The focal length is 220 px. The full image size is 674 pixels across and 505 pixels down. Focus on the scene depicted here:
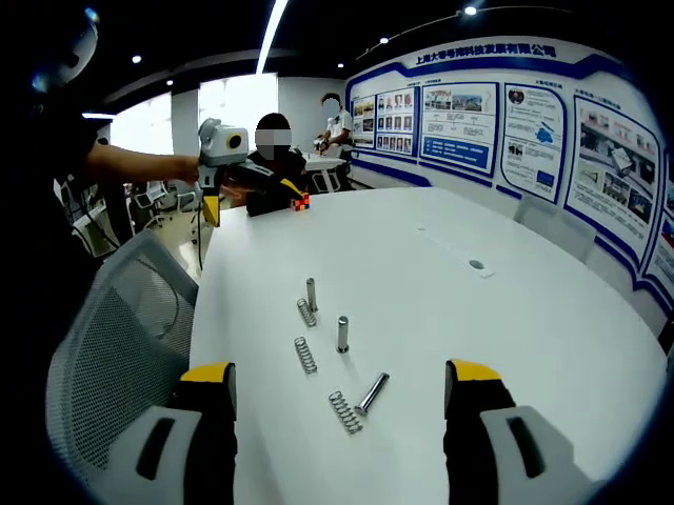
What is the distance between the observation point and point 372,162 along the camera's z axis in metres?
3.78

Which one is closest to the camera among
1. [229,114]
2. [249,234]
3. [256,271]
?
[256,271]

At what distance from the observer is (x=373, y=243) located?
0.54 meters

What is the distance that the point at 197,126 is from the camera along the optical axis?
3.14 metres

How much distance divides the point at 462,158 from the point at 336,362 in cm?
258.0

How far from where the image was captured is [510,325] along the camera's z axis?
290 millimetres

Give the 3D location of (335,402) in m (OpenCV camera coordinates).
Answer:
(-0.006, 0.158, 0.211)

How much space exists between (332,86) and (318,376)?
530.7cm

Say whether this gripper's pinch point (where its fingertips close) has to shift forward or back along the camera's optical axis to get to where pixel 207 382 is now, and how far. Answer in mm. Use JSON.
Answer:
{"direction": "back", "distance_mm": 47}

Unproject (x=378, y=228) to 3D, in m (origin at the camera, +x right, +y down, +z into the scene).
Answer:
(0.107, -0.090, 0.622)

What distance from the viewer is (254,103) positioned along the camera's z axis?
3.40m

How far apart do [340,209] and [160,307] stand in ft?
2.04

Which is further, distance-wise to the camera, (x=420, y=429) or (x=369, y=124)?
(x=369, y=124)

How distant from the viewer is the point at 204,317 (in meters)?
0.31

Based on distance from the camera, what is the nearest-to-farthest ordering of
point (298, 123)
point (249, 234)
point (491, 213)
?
point (249, 234) → point (491, 213) → point (298, 123)

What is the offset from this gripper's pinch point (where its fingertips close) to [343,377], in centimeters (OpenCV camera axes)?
(0.0, 7.9, 11.6)

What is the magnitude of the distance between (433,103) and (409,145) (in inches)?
30.70

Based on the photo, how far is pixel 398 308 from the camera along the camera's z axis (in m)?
0.34

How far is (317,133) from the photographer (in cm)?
420.4

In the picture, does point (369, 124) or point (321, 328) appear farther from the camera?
point (369, 124)

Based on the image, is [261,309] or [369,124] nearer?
[261,309]

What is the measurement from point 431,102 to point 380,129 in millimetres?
1257

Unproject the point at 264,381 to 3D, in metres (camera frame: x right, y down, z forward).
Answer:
(-0.092, 0.147, 0.230)

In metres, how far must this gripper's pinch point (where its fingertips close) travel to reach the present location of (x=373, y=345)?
0.17

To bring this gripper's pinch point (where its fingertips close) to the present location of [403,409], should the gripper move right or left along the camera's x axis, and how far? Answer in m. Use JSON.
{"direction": "right", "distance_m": 0.066}

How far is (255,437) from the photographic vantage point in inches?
6.51

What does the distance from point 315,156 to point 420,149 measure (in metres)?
1.44
